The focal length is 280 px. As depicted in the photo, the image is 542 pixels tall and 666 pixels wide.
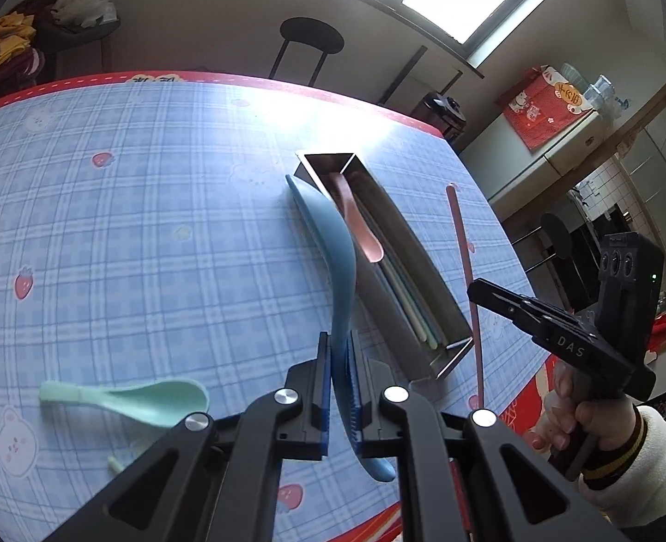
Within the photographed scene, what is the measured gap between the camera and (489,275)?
1.511 ft

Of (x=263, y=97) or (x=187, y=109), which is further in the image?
(x=263, y=97)

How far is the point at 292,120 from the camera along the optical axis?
1.309ft

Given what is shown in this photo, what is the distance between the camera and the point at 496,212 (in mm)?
1854

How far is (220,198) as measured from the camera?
276mm

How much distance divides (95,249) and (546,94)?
2.16 m

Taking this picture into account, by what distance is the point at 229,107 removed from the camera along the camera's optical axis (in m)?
0.35

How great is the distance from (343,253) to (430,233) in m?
0.35

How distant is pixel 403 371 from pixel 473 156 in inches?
77.55

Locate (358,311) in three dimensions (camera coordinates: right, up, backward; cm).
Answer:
(2.6, -4.2, -29.3)

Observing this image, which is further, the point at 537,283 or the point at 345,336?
the point at 537,283

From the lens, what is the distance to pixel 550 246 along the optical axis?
276.6 centimetres

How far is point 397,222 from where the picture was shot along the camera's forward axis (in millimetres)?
337

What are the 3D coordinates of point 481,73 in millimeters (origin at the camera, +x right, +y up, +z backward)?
(939, 1252, -1300)

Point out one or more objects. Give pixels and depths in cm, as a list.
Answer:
- blue spoon (336, 251): 10.6 cm
- steel tray (447, 317): 32.0 cm

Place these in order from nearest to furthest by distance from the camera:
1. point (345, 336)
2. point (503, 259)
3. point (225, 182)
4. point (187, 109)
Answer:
point (345, 336) < point (225, 182) < point (187, 109) < point (503, 259)

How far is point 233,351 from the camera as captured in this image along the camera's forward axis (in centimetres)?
21.6

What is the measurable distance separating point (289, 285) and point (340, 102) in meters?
0.42
